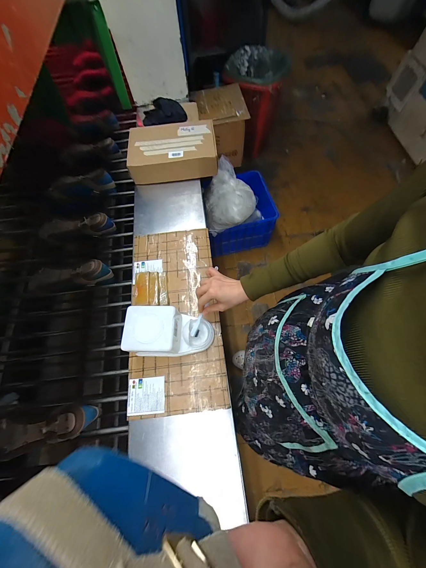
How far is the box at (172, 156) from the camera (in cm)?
75.0
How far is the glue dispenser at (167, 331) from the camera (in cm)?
48.2
